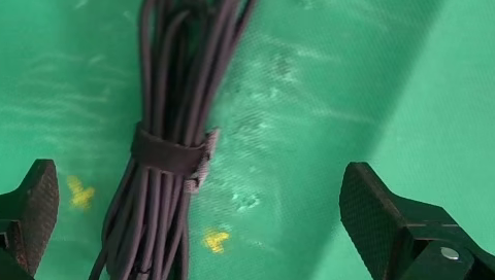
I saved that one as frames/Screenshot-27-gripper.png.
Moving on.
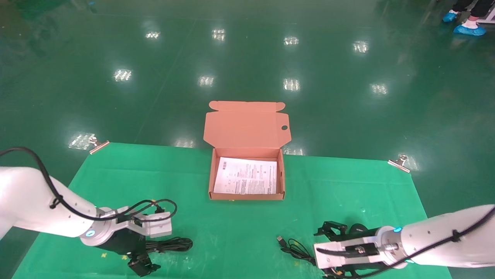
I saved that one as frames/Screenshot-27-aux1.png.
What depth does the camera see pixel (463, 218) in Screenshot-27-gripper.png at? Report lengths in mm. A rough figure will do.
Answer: 213 millimeters
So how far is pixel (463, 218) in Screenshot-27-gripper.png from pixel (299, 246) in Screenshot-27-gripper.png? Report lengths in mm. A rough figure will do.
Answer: 72 millimeters
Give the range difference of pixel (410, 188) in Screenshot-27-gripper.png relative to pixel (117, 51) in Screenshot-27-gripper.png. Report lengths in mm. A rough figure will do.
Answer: 30 millimeters
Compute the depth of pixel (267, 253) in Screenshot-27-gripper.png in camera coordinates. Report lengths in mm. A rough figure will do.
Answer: 206 millimeters
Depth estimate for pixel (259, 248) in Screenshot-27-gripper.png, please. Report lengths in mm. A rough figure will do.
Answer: 205 millimeters
